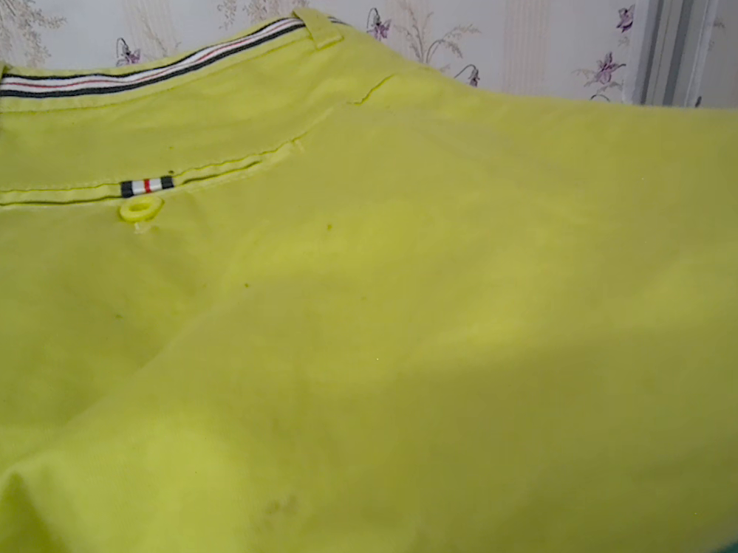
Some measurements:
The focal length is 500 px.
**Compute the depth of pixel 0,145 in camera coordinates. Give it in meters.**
Close to 0.227 meters.

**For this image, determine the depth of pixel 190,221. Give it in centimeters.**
19.0 centimeters, roughly.

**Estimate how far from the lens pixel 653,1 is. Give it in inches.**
Looks like 17.4 inches.

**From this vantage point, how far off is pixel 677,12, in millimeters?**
Looks like 430 millimeters.

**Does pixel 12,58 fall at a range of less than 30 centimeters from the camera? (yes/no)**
no

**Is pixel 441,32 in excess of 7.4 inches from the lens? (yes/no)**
yes

